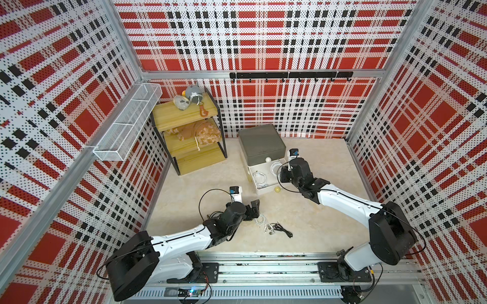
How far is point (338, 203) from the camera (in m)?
0.55
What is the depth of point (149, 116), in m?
0.81
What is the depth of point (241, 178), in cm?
105.8
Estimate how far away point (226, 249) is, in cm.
81.2
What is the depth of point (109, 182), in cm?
72.9
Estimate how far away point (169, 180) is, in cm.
106.2
